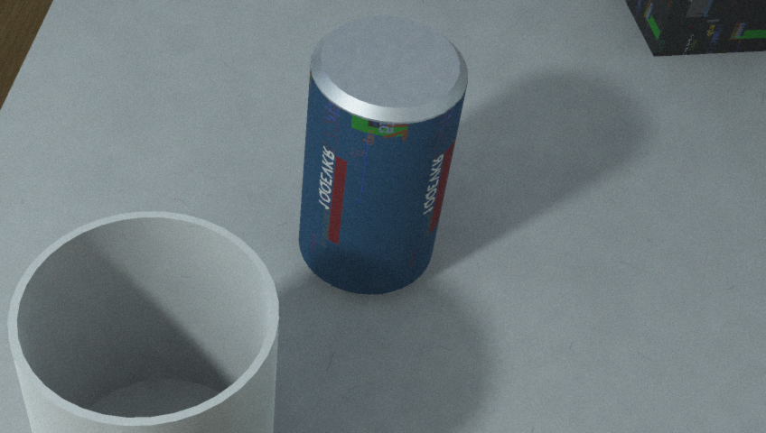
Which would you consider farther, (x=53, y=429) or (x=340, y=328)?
(x=340, y=328)

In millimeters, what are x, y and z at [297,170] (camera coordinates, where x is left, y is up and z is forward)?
(45, 24, 590)

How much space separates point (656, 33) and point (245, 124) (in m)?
0.253

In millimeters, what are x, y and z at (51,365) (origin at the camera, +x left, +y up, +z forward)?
(127, -57, 432)

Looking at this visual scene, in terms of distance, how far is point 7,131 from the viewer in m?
0.589

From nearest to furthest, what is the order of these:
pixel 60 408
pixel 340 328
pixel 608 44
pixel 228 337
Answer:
1. pixel 60 408
2. pixel 228 337
3. pixel 340 328
4. pixel 608 44

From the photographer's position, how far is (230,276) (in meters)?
0.426

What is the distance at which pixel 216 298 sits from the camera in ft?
1.452

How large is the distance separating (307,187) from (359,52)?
0.071m

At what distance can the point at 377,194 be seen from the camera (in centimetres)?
48.2

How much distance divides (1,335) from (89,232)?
0.126 m

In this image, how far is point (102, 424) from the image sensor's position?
357 mm

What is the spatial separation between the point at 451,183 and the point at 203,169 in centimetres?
12.9

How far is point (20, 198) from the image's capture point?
1.834ft

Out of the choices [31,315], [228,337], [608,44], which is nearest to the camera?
[31,315]

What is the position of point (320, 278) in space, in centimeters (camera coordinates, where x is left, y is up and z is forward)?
(3.0, -2.9, 53.9)

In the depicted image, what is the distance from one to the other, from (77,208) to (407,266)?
0.550 feet

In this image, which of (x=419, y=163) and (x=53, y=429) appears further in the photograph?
(x=419, y=163)

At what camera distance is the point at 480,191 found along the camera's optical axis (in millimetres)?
594

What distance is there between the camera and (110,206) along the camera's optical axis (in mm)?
562

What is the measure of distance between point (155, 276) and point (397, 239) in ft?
0.385

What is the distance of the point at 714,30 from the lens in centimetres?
67.4

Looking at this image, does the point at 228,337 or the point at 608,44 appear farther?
the point at 608,44
